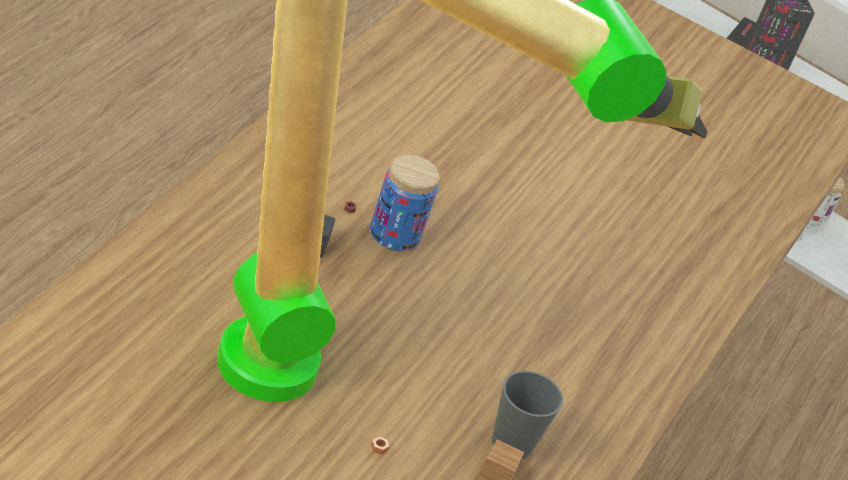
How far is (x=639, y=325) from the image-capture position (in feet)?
8.862

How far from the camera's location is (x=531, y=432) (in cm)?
239.7

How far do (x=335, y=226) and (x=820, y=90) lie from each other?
1040 millimetres

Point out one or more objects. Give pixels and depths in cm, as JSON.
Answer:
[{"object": "jar", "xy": [404, 203], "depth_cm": 262.5}, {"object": "cup", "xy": [526, 410], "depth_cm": 245.9}]

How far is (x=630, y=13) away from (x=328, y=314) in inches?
47.24

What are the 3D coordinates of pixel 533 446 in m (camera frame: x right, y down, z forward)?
(0.140, 0.265, 2.430)

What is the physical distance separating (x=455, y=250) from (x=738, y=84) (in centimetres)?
76.9

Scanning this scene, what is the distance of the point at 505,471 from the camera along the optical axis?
7.794 feet

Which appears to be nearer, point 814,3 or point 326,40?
point 326,40

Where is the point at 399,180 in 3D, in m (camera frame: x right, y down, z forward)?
(-0.034, -0.082, 2.611)

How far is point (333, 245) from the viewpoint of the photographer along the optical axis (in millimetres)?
2663

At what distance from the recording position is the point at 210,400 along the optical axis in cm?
238.2

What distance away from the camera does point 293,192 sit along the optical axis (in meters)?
2.196

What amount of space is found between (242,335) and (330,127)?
1.296 feet

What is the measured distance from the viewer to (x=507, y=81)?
10.082 ft

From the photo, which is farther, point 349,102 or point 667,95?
point 349,102

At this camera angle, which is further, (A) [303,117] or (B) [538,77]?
(B) [538,77]

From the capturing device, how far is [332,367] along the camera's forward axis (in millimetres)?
2481
